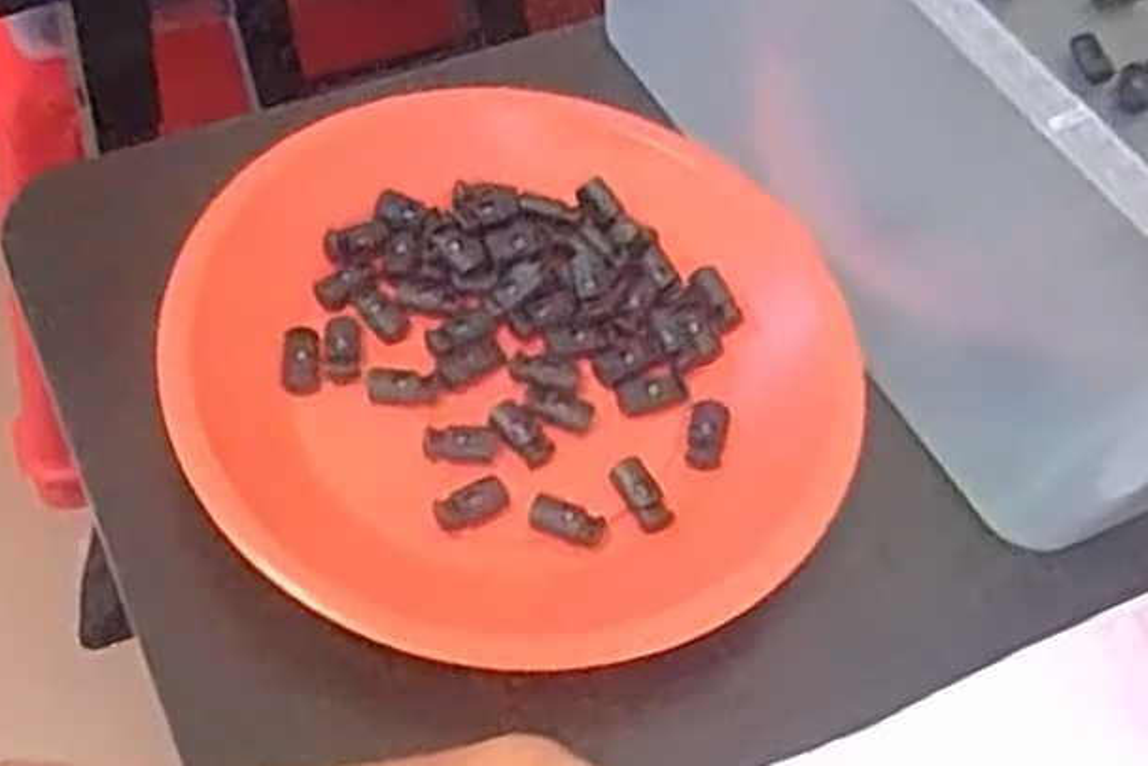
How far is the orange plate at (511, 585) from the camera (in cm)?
39.0
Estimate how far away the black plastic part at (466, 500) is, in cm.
37.0
